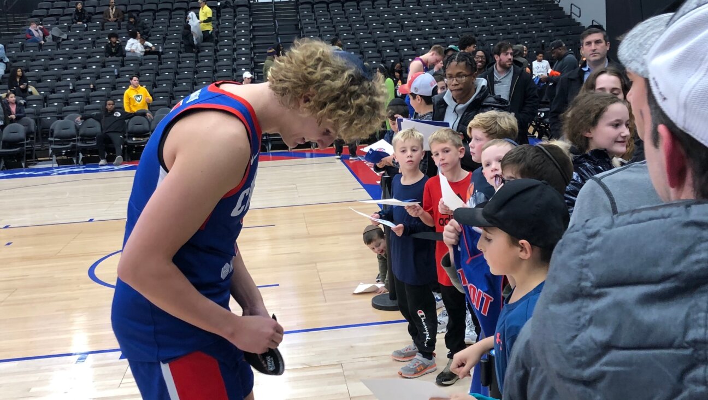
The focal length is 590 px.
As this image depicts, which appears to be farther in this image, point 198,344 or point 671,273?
point 198,344

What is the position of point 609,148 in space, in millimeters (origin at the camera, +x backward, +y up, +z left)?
(-2271, 199, -986)

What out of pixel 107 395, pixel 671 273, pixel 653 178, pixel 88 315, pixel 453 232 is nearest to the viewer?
pixel 671 273

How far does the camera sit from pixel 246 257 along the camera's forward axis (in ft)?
18.0

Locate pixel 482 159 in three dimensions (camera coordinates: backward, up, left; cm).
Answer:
(-261, 18, -57)

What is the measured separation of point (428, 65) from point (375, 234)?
11.2ft

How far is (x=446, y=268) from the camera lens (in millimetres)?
2510

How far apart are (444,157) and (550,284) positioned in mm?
2667

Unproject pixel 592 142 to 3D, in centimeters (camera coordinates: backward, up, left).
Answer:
(-229, 22, -93)

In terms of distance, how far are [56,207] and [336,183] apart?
388 cm

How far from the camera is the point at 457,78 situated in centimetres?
378

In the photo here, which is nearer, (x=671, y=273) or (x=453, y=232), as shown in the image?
(x=671, y=273)

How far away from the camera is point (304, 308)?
429 centimetres

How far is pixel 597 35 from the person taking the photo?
4.45 meters

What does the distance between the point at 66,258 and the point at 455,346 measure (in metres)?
4.33

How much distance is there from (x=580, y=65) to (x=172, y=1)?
15066mm

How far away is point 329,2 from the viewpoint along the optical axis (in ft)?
58.2

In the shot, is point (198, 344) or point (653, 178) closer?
point (653, 178)

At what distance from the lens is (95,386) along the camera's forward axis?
332cm

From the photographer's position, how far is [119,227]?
270 inches

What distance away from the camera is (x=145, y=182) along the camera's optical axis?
134 centimetres

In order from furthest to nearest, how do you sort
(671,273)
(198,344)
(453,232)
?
(453,232) → (198,344) → (671,273)

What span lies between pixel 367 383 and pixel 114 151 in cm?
1154
